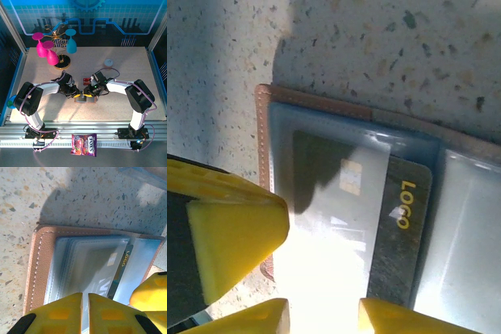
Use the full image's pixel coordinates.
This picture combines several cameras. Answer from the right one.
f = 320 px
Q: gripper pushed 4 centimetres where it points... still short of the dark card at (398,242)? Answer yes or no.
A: no
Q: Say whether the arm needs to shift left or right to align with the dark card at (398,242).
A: right
